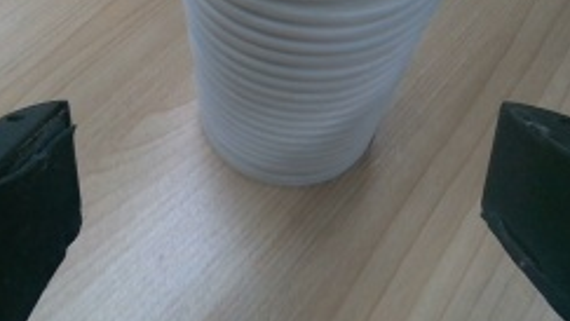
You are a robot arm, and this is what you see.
What's the camera depth reading for the surface at column 270, row 108?
Answer: 15.0 cm
What's the camera depth reading for the surface at column 205, row 57?
Answer: 14.8 cm
What's the camera depth reading for the surface at column 146, row 101?
Answer: 20.9 cm
What's the camera depth reading for the surface at column 73, row 200?
Answer: 9.6 cm
What's the camera depth reading for the surface at column 207, row 167?
Answer: 19.9 cm
What's the camera depth reading for the surface at column 144, row 144?
Answer: 20.0 cm
Guess how far the surface at column 425, row 85 is from the lens.
Answer: 22.1 cm
Now find how far the surface at column 205, row 57 is from the surface at column 270, row 108.
Answer: 2.5 cm
